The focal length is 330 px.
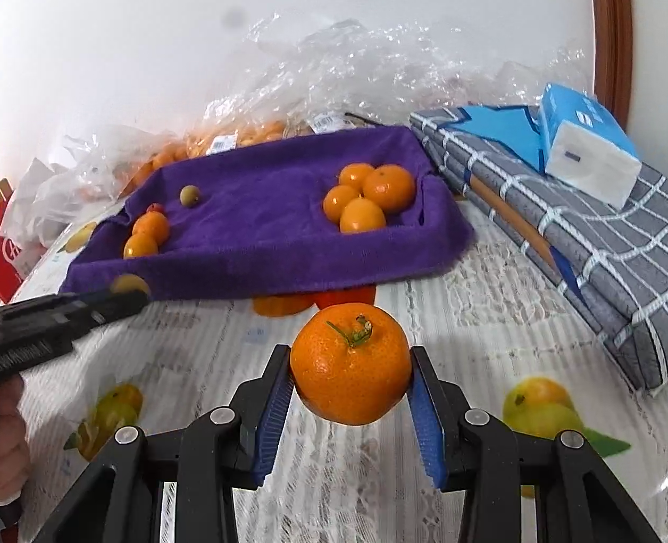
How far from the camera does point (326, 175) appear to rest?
1.092ft

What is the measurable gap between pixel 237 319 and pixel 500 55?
0.530 m

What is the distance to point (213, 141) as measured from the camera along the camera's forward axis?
444 millimetres

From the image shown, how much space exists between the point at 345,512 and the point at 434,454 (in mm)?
73

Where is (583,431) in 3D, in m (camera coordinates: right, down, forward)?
(0.119, 0.078, 0.109)

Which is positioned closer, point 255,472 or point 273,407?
point 255,472

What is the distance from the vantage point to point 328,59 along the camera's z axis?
0.409 meters

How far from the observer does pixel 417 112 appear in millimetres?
312

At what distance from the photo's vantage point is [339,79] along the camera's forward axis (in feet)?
1.343

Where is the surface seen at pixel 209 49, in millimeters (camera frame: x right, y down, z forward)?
(-211, -365, 421)

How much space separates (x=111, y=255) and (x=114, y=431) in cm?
19.8

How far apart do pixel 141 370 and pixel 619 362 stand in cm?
29.7

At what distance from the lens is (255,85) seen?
1.446 feet

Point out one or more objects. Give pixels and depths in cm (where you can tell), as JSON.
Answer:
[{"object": "towel", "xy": [264, 228], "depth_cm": 27.9}, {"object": "blue tissue pack", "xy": [588, 143], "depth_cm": 19.0}, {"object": "lace tablecloth", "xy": [343, 494]}, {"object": "folded grey checked cloth", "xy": [609, 249], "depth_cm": 15.2}, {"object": "stemmed orange mandarin", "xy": [350, 372], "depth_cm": 9.8}]

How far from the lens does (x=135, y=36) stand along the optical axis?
0.391 m

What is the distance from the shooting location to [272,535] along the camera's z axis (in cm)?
10.5

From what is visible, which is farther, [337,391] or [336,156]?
[336,156]

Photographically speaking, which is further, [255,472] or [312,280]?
[312,280]
